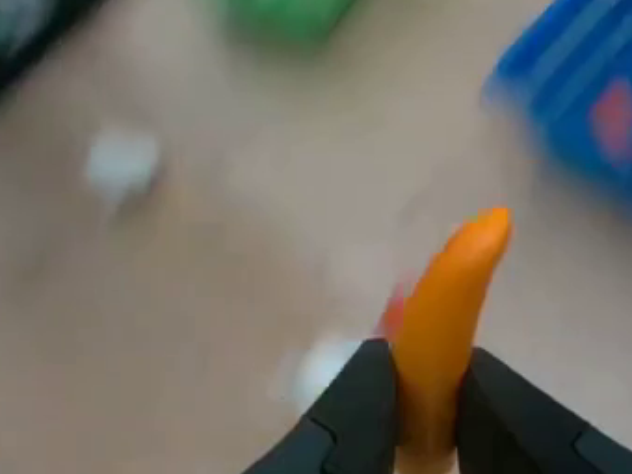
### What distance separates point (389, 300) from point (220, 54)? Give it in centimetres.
Estimated: 20.5 cm.

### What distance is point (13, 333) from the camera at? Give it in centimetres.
Its depth is about 35.1 cm.

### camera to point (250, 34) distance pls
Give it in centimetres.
It's 38.6 cm away.

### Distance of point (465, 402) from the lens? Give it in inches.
About 3.6 in from the camera.

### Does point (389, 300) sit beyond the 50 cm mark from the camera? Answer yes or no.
No.

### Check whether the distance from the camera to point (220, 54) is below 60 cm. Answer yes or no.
Yes.

